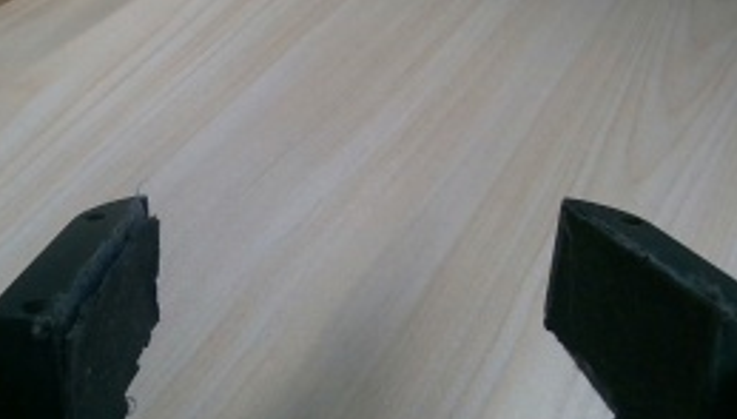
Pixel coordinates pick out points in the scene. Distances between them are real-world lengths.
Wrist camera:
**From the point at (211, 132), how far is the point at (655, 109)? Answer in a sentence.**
My estimate is 0.157 m.

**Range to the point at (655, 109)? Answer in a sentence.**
The camera is 0.231 m from the point at (655, 109).

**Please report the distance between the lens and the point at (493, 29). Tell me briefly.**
Depth: 0.237 m.

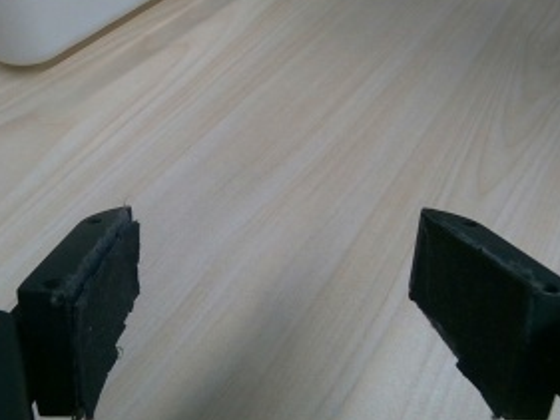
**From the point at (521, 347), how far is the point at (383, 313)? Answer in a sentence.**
My estimate is 0.098 m.

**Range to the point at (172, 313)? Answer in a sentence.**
The camera is 0.154 m from the point at (172, 313).

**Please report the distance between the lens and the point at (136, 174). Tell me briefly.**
Depth: 0.182 m.

